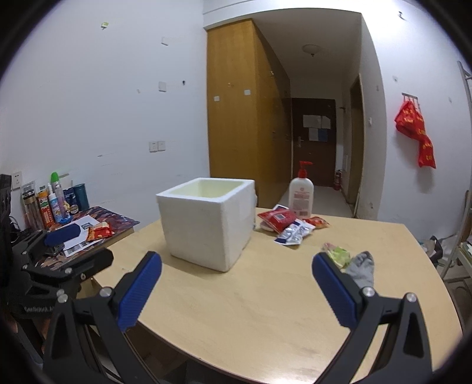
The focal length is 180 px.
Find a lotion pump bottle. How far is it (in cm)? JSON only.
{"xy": [301, 193], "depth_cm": 55.8}
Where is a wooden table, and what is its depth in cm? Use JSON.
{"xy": [265, 295], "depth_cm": 29.9}
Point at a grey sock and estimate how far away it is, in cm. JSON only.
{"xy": [361, 269], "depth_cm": 31.3}
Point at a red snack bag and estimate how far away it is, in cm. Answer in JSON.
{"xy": [98, 231], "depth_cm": 49.1}
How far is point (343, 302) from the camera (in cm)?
6.5
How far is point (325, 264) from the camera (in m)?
0.091
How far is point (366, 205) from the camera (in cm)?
172.6
